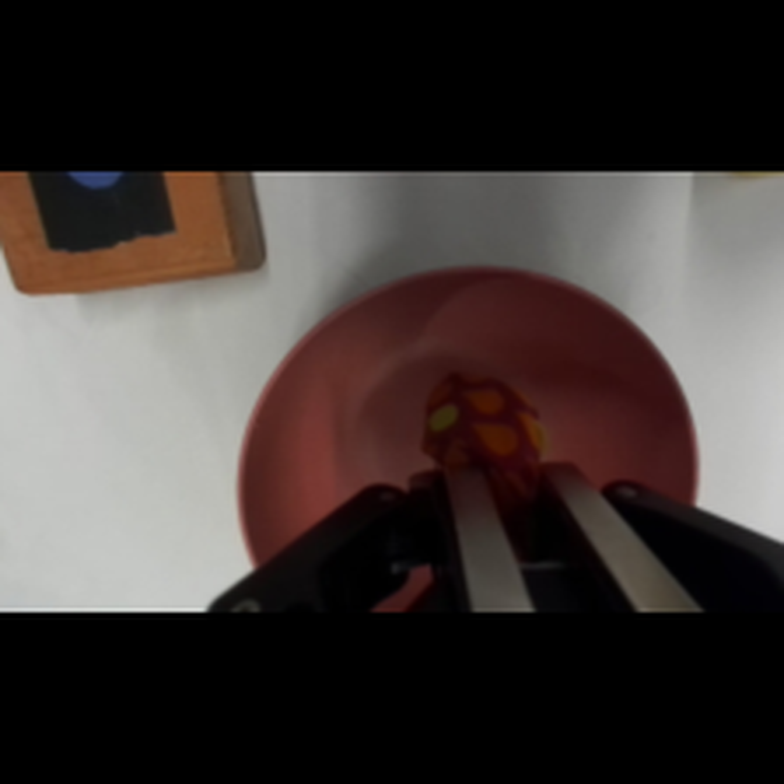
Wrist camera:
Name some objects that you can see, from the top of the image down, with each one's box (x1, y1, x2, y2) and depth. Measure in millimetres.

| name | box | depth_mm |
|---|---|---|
| brown wooden block | [0, 172, 266, 294] | 158 |
| red bowl | [238, 270, 696, 564] | 207 |

